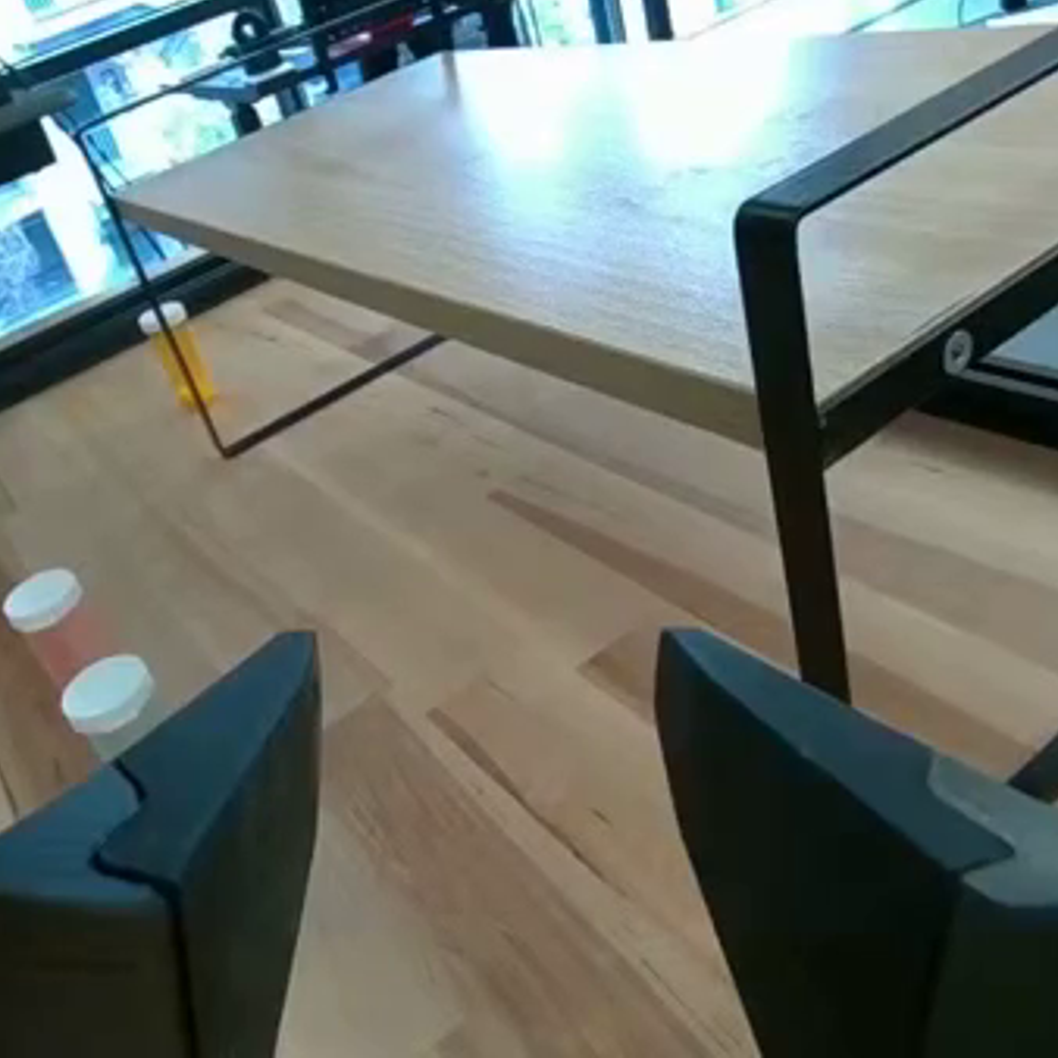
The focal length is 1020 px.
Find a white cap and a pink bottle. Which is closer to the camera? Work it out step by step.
White cap: pixel (107, 696), depth: about 29.3 cm
Pink bottle: pixel (51, 618), depth: about 34.7 cm
Comparison: 29.3 < 34.7
Answer: white cap
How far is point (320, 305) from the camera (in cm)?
70.6
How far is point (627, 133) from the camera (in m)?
0.313
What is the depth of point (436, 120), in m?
0.403
